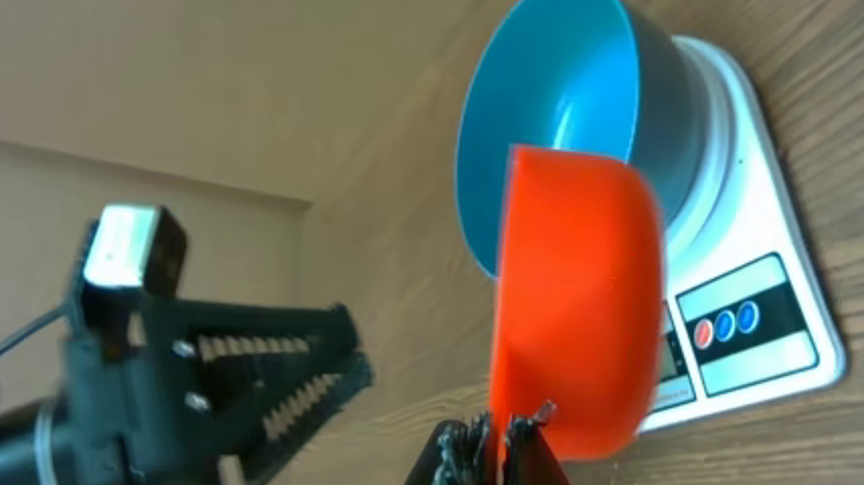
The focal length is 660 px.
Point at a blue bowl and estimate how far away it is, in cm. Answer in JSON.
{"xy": [579, 85], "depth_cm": 40.8}
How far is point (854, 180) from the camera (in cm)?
30.3
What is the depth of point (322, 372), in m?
0.264
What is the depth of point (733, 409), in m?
0.338
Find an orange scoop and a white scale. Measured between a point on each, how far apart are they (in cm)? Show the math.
Orange scoop: at (579, 292), depth ≈ 10.8 cm
White scale: at (749, 350), depth ≈ 31.6 cm
Difference across the image ≈ 11.8 cm
Depth difference = 31.6 - 10.8 = 20.8 cm
Distance = √(difference across the image² + depth difference²) = √(11.8² + 20.8²) = 23.9 cm
